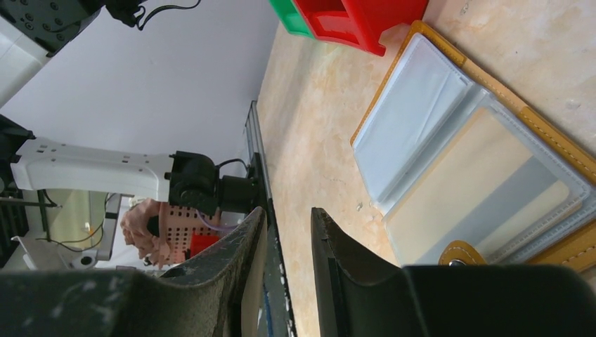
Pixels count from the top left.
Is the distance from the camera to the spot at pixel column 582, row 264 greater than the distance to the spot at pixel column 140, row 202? No
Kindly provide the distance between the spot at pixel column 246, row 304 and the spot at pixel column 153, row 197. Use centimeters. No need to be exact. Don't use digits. Forty-three centimetres
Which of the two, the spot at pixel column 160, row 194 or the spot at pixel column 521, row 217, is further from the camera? The spot at pixel column 160, row 194
